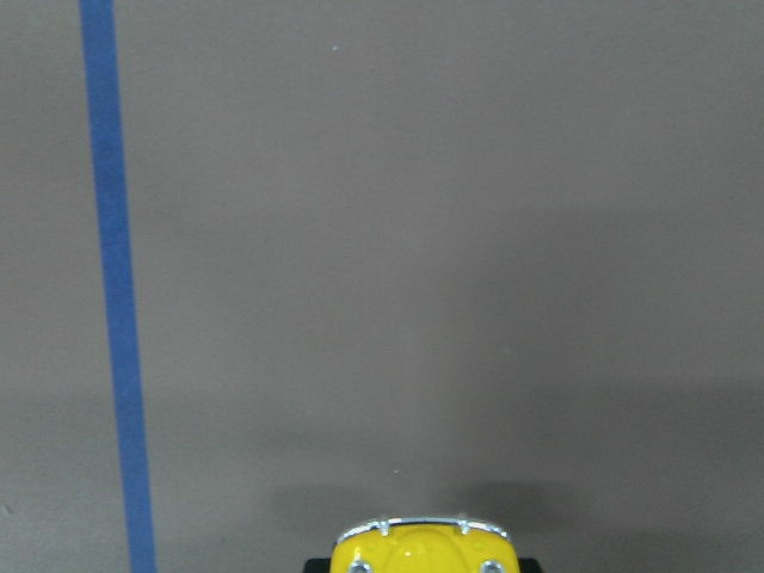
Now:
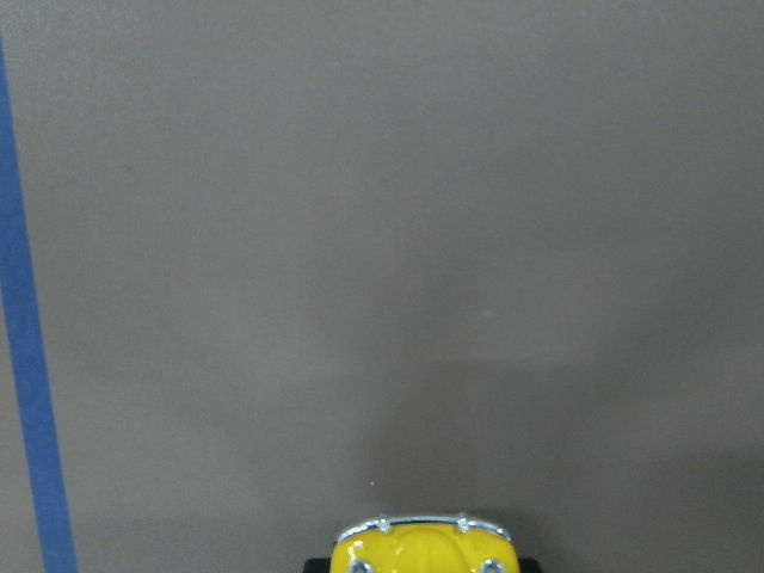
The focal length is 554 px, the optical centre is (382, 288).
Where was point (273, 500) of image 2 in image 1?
[294, 493]
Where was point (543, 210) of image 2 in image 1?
[546, 284]
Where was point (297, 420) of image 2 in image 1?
[321, 433]
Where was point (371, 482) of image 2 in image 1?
[376, 485]
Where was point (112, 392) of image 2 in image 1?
[167, 397]
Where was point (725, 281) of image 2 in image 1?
[682, 354]
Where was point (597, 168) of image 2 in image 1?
[596, 255]
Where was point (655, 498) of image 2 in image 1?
[598, 514]
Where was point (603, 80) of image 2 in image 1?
[613, 182]
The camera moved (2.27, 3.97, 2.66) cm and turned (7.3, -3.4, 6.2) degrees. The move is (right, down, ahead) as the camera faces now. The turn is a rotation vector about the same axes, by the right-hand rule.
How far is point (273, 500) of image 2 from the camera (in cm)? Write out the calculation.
Same point in image 1: (294, 493)
Lens distortion: small
Without the rotation = (294, 493) rotated by (-7.3, 3.4, -6.2) degrees = (351, 583)
Parallax in y = 583 − 500 = 83 px
Pixels from centre = 583 − 288 = 295 px
Depth = (focal length × move down − pixels from centre × move ahead) / parallax = (554 × 3.97 − 295 × 2.66) / 83 = (2199.38 − 784.7) / 83 = 1414.68 / 83 = 17.0 cm
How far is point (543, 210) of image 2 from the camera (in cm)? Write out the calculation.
Same point in image 1: (546, 284)
Lens distortion: small
Without the rotation = (546, 284) rotated by (-7.3, 3.4, -6.2) degrees = (586, 335)
Parallax in y = 335 − 210 = 125 px
Pixels from centre = 335 − 288 = 47 px
Depth = (focal length × move down − pixels from centre × move ahead) / parallax = (554 × 3.97 − 47 × 2.66) / 125 = (2199.38 − 125.02) / 125 = 2074.36 / 125 = 16.6 cm
